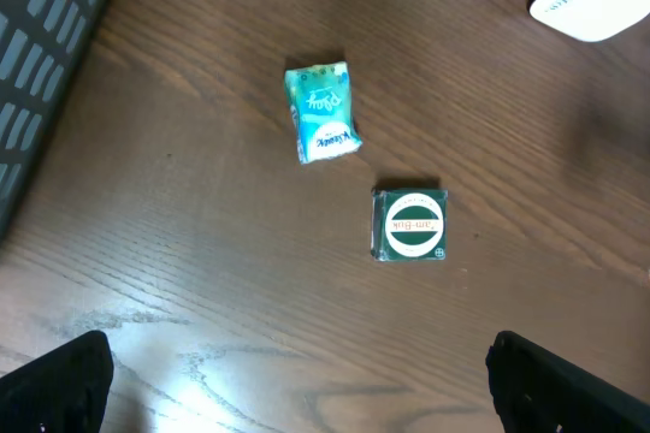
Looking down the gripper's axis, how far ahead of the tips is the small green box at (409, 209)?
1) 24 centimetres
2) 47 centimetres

1

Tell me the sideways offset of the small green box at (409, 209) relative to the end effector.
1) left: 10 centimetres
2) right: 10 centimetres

2

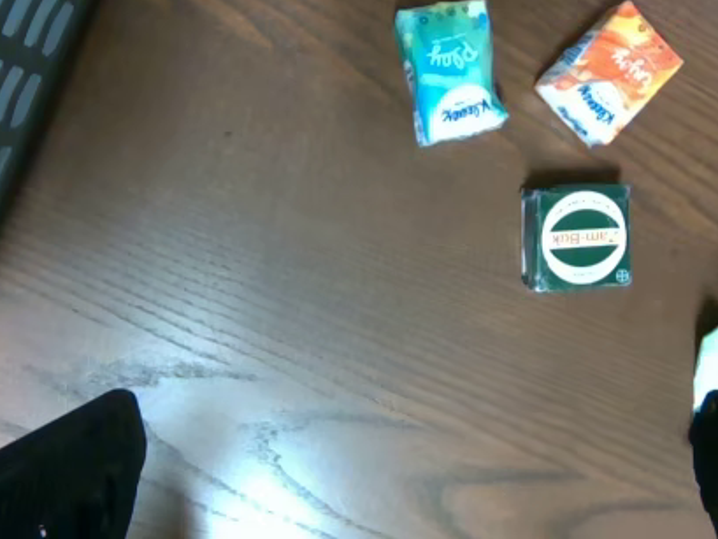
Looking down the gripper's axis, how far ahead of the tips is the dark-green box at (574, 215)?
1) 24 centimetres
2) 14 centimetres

1

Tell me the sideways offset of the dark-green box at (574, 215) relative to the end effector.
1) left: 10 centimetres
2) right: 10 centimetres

2

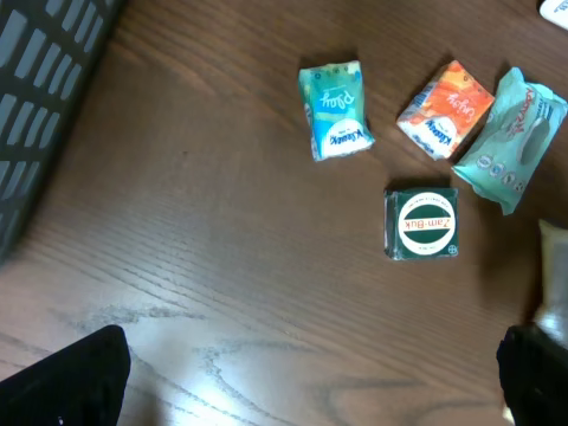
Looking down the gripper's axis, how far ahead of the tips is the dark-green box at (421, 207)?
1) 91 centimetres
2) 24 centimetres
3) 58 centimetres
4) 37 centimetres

2

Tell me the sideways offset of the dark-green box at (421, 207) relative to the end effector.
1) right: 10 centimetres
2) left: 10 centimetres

1

